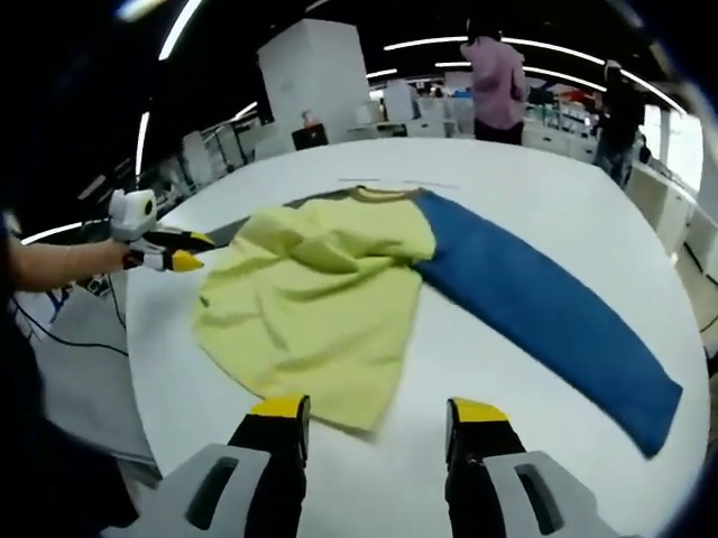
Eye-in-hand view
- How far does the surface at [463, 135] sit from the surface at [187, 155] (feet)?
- Approx. 18.0 feet.
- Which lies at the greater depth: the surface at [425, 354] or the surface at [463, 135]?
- The surface at [463, 135].
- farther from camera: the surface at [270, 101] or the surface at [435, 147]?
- The surface at [270, 101].
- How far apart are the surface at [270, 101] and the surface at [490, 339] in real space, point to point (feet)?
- Approx. 12.5 feet.
